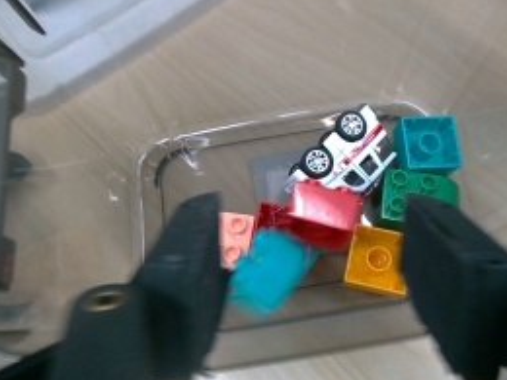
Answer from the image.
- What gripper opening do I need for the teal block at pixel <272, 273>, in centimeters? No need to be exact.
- About 3cm
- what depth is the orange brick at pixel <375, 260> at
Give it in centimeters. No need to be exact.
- About 22cm
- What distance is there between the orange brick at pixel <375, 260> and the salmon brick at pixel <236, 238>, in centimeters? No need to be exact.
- About 7cm
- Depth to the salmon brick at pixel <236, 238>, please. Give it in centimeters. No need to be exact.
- About 23cm
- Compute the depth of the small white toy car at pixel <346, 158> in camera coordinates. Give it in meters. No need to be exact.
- About 0.23m
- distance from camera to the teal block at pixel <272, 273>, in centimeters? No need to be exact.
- About 22cm
